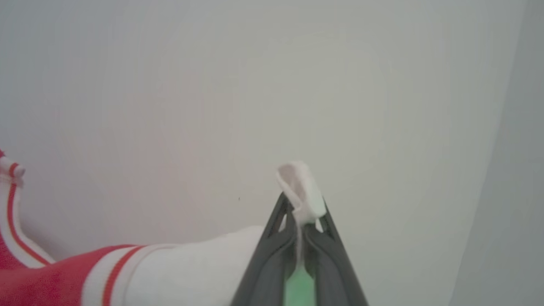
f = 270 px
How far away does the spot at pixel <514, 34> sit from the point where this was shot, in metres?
That's 0.266 metres.
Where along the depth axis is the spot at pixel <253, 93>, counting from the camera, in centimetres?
The spot at pixel <253, 93> sits about 29.0 centimetres away.
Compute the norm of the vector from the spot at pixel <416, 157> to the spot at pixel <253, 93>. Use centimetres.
Close to 18.8 centimetres.
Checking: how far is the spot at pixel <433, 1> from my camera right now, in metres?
Its depth is about 0.268 metres.
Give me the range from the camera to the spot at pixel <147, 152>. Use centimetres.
It's about 27.5 centimetres away.
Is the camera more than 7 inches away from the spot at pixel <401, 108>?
Yep
